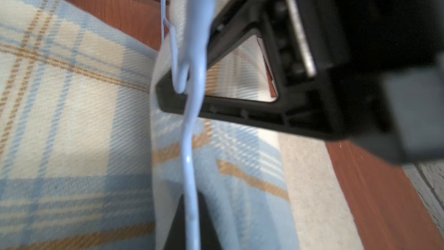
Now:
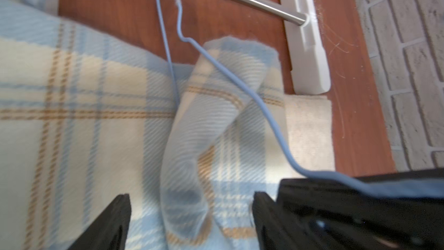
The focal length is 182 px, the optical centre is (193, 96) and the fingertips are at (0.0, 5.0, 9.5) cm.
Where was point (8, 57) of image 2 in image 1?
out of view
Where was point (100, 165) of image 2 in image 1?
[67, 116]
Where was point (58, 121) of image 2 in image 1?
[31, 61]
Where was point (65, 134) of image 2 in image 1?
[36, 74]
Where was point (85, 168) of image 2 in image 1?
[51, 111]
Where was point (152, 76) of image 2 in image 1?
[130, 53]
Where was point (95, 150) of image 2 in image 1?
[64, 99]
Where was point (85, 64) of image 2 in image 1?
[64, 26]
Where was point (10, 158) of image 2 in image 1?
out of view
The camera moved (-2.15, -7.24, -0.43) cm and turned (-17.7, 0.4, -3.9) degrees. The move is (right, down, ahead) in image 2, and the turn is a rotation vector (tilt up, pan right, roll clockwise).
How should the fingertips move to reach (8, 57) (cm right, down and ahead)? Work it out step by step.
Match in image 1: out of view, so can't triangulate
Depth: about 9.0 cm
Right of the camera = (x - centre x) * depth / focal length = (8 - 193) * 9.0 / 182 = -9.1 cm
Down from the camera = (y - centre y) * depth / focal length = (57 - 96) * 9.0 / 182 = -1.9 cm
From the fingertips = (right, down, depth) - fingertips = (-9.1, -1.9, 9.0) - (0.0, 5.0, 9.5) = (-9.1, -6.9, -0.5) cm
Between the fingers? no
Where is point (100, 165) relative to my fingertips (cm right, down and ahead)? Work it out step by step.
Match in image 1: (67, 116)
Lens distortion: small
Without the rotation = (67, 116) rotated by (17.7, -0.4, 3.9) degrees = (63, 50)
Shift in y = 50 - 165 = -115 px
Pixels from centre = 50 - 96 = -46 px
Depth = (focal length * move down - pixels from centre * move ahead) / shift = (182 * (-7.24) - (-46) * (-0.43)) / (-115) = (-1317.68 - 19.78) / (-115) = -1337.46 / (-115) = 11.6 cm
Right of the camera: about -5.9 cm
Down from the camera: about 4.2 cm
From the fingertips = (right, down, depth) - fingertips = (-5.9, 4.2, 11.6) - (0.0, 5.0, 9.5) = (-5.9, -0.8, 2.1) cm
Between the fingers? no
